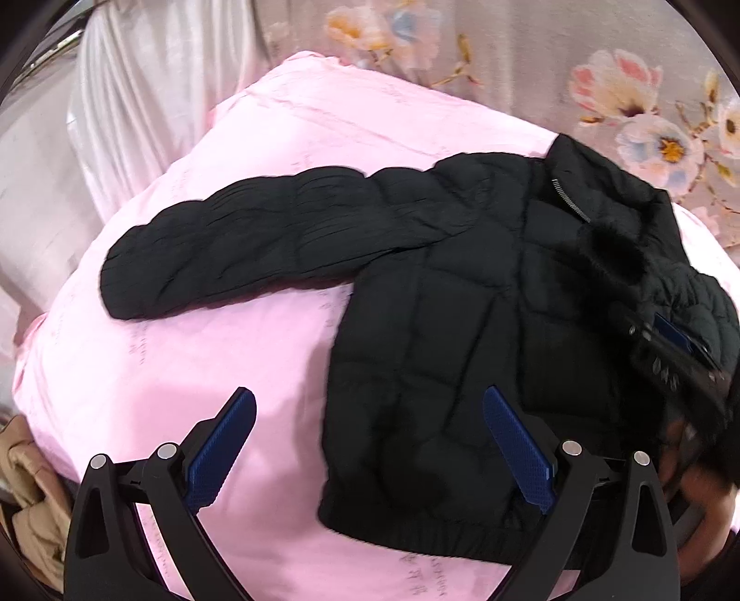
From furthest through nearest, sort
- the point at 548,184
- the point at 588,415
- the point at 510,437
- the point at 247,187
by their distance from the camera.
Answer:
the point at 548,184 → the point at 247,187 → the point at 588,415 → the point at 510,437

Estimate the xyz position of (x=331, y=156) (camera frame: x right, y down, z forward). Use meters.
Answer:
(-0.059, -0.228, 0.378)

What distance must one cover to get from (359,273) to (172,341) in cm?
19.6

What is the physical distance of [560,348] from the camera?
18.7 cm

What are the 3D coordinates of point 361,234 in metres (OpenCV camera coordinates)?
(-0.008, -0.064, 0.234)

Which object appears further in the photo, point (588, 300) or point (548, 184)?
point (548, 184)

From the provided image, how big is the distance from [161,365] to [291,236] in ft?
0.589

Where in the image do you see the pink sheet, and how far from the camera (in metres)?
(194, 370), 0.220 metres

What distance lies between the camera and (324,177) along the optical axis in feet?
0.914

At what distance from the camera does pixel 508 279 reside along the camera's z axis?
9.22 inches

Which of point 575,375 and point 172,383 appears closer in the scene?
point 575,375

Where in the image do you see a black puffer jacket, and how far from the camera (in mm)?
[444, 333], 188 mm

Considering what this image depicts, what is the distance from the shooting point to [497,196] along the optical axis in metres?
0.278

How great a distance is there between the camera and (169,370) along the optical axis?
0.218 meters

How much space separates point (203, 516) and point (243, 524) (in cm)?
3.8

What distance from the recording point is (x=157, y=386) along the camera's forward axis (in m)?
0.210

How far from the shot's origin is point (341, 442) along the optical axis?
151 millimetres

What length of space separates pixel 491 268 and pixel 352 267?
0.398 feet

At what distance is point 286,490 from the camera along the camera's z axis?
0.577ft
